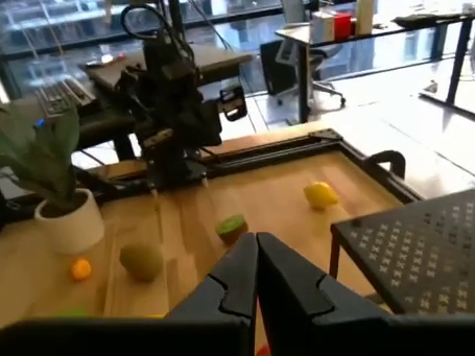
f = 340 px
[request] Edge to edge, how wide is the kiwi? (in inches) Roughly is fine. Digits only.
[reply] 2
